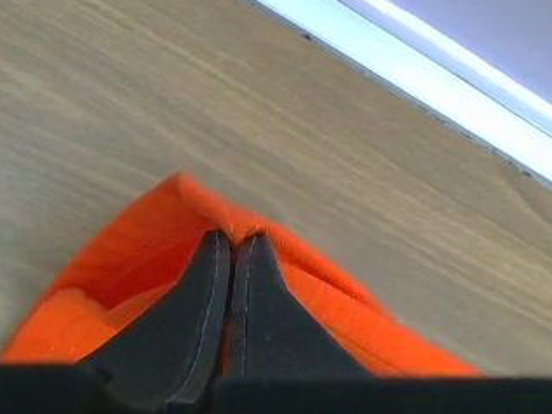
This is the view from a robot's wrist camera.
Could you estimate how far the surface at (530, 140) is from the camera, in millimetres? ~315 mm
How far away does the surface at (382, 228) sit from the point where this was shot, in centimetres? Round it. ~28 cm
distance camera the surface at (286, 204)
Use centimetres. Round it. ~27 cm
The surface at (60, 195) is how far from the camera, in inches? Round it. ~10 in
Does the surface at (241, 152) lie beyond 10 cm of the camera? yes
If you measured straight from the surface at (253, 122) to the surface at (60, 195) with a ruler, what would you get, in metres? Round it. ~0.08 m
